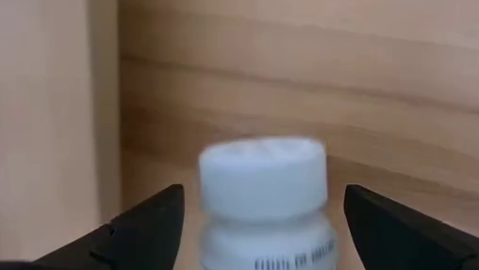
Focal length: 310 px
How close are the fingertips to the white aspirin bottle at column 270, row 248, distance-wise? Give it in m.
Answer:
about 0.020 m
